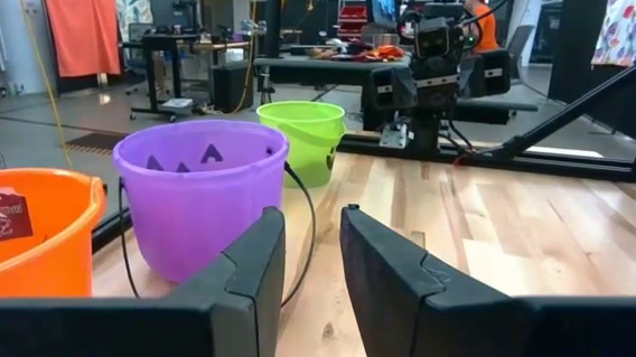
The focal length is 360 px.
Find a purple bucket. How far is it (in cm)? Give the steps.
Location: (199, 200)
Opposite edges: (131, 215), (284, 169)
Span in the image = sqrt((284 - 131)^2 + (215 - 169)^2) = 160 px
Actual span ≈ 14.3 cm
Depth = focal length * actual span / span in the image = 360 * 14.3 / 160 = 32.2 cm
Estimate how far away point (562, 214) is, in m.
0.51
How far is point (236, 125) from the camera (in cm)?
44.6
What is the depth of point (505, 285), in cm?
36.4
